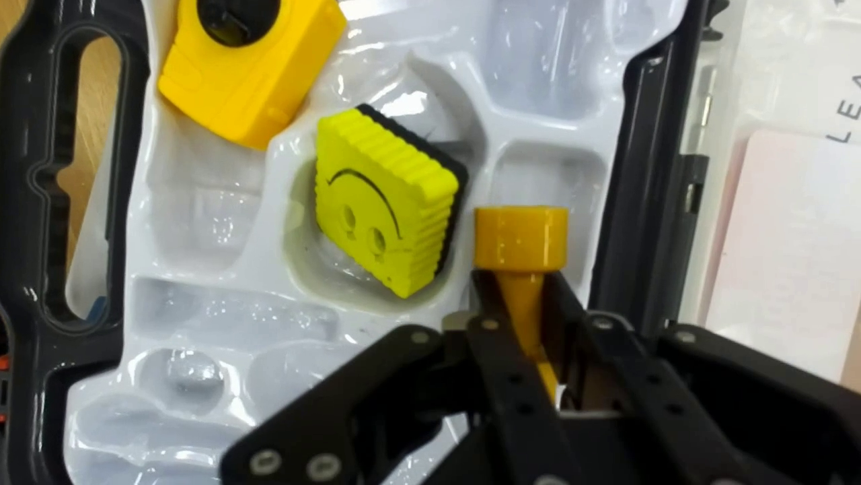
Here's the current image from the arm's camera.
[request] Locate the bright yellow smiley block and estimate the distance from the camera (centimeters).
[reply] (383, 202), 15.3 centimetres
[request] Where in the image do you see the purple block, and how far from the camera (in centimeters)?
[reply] Not in view
[request] Find the yellow tape measure. Give the pixel, then the depth in centimeters.
[reply] (249, 74), 16.3 centimetres
